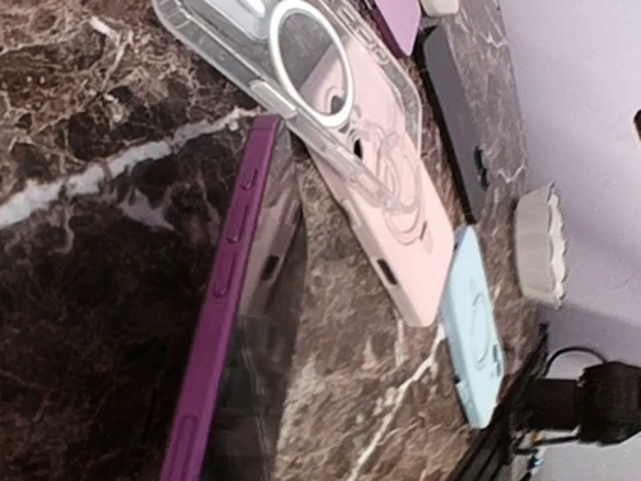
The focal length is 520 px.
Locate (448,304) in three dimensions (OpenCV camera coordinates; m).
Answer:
(0.082, 0.040, 0.325)

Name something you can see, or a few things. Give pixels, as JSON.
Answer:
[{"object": "phone", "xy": [257, 354]}]

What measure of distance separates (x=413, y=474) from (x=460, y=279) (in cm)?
12.8

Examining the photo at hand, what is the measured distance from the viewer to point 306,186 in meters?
0.209

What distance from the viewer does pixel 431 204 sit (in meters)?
0.293

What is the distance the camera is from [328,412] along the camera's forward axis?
213 millimetres

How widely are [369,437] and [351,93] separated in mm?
162

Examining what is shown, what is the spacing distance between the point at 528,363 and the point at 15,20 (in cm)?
63.4

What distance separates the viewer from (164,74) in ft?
0.492

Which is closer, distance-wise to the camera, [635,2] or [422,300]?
[422,300]

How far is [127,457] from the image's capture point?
0.418 ft

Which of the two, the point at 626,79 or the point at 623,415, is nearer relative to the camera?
the point at 623,415

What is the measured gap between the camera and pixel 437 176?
0.347 m

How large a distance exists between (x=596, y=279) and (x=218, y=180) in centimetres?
69.9

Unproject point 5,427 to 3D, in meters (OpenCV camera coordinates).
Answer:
(-0.072, 0.043, 0.099)

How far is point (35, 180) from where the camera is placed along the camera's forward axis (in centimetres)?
11.2

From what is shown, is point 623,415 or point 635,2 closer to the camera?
point 623,415

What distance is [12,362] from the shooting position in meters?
0.103
